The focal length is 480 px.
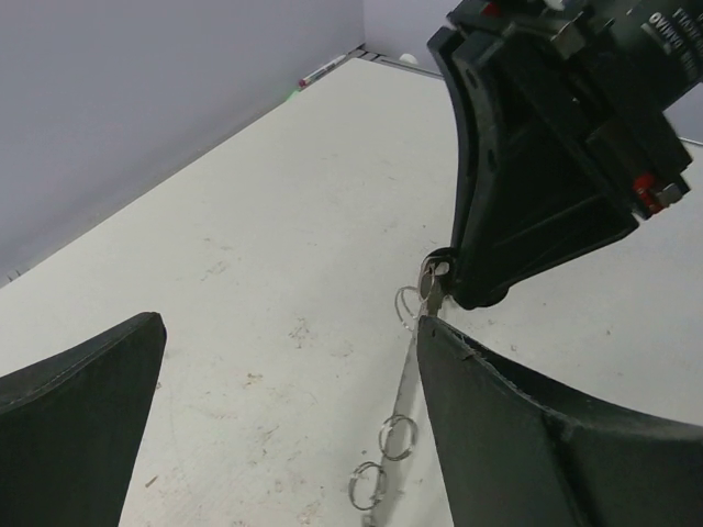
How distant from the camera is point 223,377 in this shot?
0.46m

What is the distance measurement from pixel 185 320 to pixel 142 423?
403 mm

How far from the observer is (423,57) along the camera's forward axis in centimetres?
90.3

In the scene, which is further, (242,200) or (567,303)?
(242,200)

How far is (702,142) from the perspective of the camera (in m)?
0.70

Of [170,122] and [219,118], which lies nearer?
[170,122]

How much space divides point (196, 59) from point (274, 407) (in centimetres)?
53.4

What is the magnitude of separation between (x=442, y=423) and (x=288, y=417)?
0.33m

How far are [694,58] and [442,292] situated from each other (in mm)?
127

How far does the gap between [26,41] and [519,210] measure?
584mm

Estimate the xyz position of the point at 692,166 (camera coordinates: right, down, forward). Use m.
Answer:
(0.418, -0.120, 0.625)

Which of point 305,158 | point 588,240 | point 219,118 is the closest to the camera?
point 588,240

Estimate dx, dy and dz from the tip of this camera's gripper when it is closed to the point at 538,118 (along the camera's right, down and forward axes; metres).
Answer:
(0.084, -0.069, 0.022)

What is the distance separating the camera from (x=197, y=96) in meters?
0.72

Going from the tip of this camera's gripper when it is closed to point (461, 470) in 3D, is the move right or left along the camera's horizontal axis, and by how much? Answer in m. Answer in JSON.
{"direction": "right", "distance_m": 0.045}

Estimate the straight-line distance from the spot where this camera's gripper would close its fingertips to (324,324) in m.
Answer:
0.35

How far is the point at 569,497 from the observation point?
66 mm

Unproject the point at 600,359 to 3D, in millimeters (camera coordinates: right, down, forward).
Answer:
(224, 87, 450)

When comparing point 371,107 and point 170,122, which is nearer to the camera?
point 170,122

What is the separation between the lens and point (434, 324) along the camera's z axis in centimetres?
13.7

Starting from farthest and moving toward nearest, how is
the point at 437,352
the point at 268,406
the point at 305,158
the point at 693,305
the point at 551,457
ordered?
1. the point at 305,158
2. the point at 693,305
3. the point at 268,406
4. the point at 437,352
5. the point at 551,457

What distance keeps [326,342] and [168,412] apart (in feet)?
0.55

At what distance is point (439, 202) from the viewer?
2.004 ft

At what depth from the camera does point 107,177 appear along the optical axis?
25.96 inches

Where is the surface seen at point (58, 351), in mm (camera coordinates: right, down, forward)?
(-322, 97, 490)

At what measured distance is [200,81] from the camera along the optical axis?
0.71 metres

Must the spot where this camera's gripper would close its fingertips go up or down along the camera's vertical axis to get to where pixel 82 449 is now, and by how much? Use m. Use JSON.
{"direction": "down", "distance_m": 0.019}
